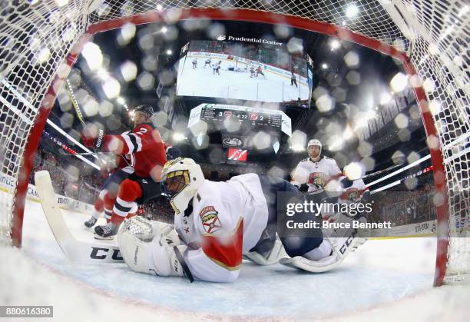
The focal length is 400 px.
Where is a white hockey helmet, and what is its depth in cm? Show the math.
Position in the image: (181, 182)
Edge pixels: (176, 213), (185, 157)
Apparent size = sqrt((185 - 176)**2 + (213 - 157)**2) = 57 px
Actual size ~ 25.2 cm
Distance = focal length * actual size / apparent size = 400 * 25.2 / 57 = 176.8 cm
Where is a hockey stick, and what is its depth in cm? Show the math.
Position in the image: (64, 231)
Edge pixels: (34, 174), (99, 262)
Apparent size = sqrt((99 - 34)**2 + (262 - 174)**2) = 109 px
Actual size ~ 51.5 cm
Distance = focal length * actual size / apparent size = 400 * 51.5 / 109 = 189.0 cm
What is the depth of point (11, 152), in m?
1.89
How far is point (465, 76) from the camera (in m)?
1.75
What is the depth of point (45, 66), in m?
1.95
